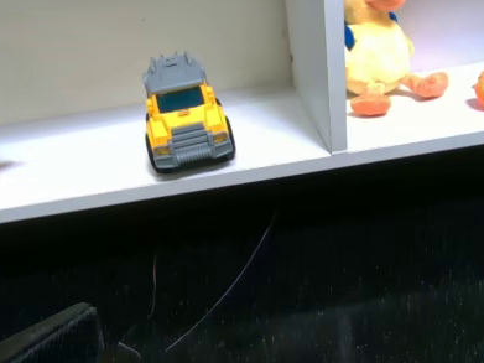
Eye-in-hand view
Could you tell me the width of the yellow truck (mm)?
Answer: Roughly 54mm
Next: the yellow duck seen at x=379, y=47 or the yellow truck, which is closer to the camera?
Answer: The yellow truck
